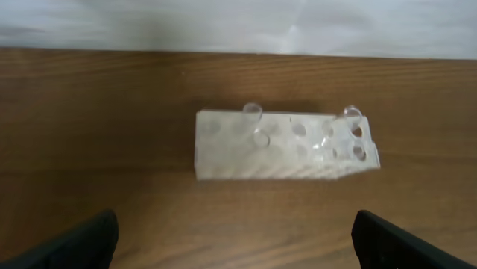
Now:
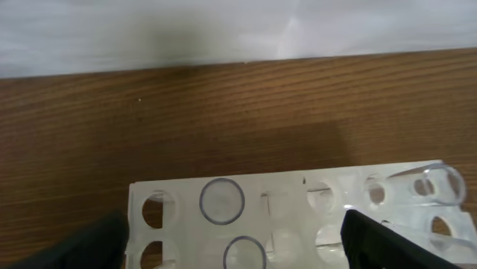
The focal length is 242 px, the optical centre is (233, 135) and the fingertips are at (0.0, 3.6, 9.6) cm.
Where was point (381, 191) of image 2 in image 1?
[332, 130]
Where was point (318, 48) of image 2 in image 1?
[309, 48]
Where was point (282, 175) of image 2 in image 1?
[279, 116]
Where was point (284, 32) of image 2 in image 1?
[286, 35]
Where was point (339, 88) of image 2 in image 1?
[321, 78]
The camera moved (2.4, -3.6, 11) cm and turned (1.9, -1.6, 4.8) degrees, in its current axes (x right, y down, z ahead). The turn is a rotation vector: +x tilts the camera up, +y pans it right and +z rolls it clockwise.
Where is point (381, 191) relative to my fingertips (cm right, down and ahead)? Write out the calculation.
Same point in image 1: (332, 130)
Lens distortion: small
Without the rotation = (332, 130) rotated by (-1.9, 1.6, -4.8) degrees = (339, 129)
Parallax in y = 129 - 191 = -62 px
Pixels from centre = 129 - 135 = -6 px
Depth = (focal length × move down - pixels from centre × move ahead) / parallax = (242 × (-3.6) - (-6) × 11) / (-62) = (-871.2 - (-66)) / (-62) = -805.2 / (-62) = 13.0 cm
Right of the camera ≈ 8.1 cm
Down from the camera ≈ 3.1 cm
Offset = (right, down, depth) - fingertips = (8.1, 3.1, 13.0) - (0.0, 3.6, 9.6) = (8.1, -0.5, 3.4) cm
Would closing now pinch that exact spot? no
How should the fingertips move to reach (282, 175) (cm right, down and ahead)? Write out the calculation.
Same point in image 1: (279, 116)
Lens distortion: small
Without the rotation = (279, 116) rotated by (-1.9, 1.6, -4.8) degrees = (284, 120)
Parallax in y = 120 - 175 = -55 px
Pixels from centre = 120 - 135 = -15 px
Depth = (focal length × move down - pixels from centre × move ahead) / parallax = (242 × (-3.6) - (-15) × 11) / (-55) = (-871.2 - (-165)) / (-55) = -706.2 / (-55) = 12.8 cm
Right of the camera = (x - centre x) × depth / focal length = (282 - 233) × 12.8 / 242 = 2.6 cm
Down from the camera = (y - centre y) × depth / focal length = (175 - 135) × 12.8 / 242 = 2.1 cm
Offset = (right, down, depth) - fingertips = (2.6, 2.1, 12.8) - (0.0, 3.6, 9.6) = (2.6, -1.5, 3.2) cm
Would closing now pinch that exact spot? no
